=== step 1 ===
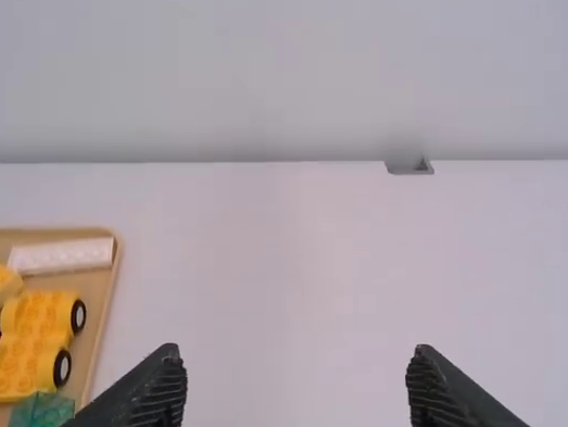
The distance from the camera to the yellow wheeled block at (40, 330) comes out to 35 cm.
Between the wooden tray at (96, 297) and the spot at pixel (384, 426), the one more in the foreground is the spot at pixel (384, 426).
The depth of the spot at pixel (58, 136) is 55 cm.
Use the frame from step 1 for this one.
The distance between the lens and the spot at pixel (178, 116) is 55 cm.
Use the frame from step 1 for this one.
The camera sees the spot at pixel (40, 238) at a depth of 45 cm.
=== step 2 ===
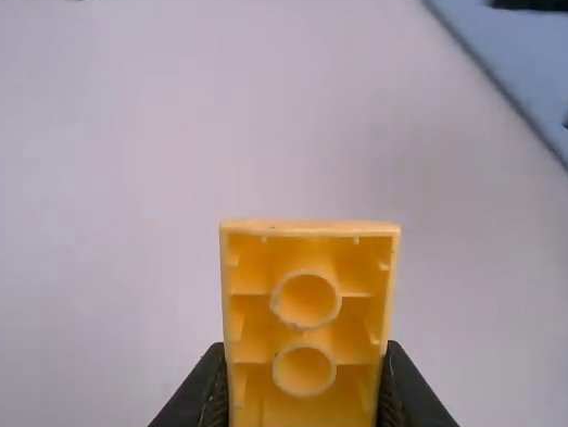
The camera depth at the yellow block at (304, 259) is 8 cm.
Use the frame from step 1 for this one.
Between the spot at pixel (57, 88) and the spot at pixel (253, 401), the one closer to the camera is the spot at pixel (253, 401).
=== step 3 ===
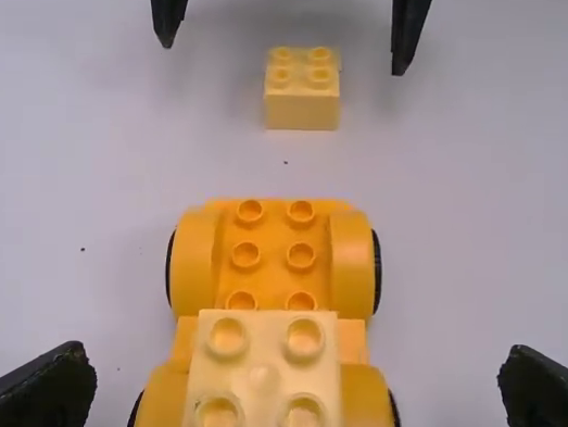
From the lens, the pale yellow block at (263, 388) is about 9 cm away.
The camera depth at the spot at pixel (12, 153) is 18 cm.
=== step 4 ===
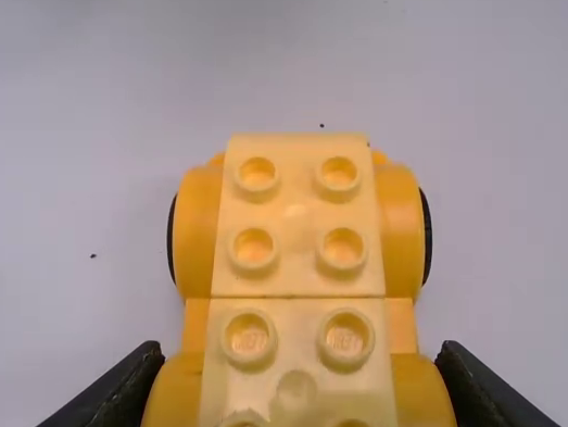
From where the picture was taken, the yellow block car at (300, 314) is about 7 cm away.
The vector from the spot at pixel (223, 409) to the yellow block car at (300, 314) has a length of 2 cm.
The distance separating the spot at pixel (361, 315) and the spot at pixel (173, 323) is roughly 6 cm.
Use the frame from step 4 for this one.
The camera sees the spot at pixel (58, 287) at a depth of 12 cm.
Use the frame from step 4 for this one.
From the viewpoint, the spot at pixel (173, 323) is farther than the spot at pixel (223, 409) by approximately 5 cm.
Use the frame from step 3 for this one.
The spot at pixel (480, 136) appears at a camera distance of 19 cm.
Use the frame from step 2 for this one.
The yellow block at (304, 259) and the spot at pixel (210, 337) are 27 cm apart.
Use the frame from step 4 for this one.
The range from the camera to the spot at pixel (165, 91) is 16 cm.
